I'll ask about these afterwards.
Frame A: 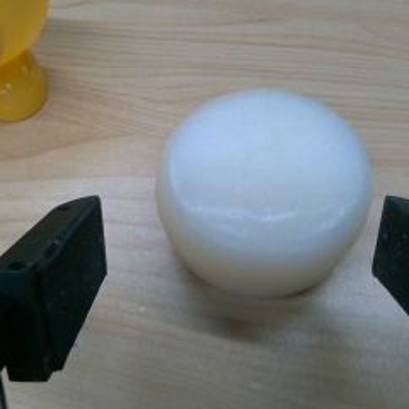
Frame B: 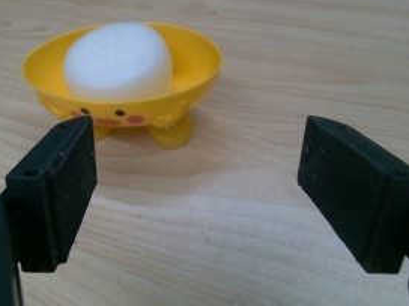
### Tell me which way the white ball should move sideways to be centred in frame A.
Left

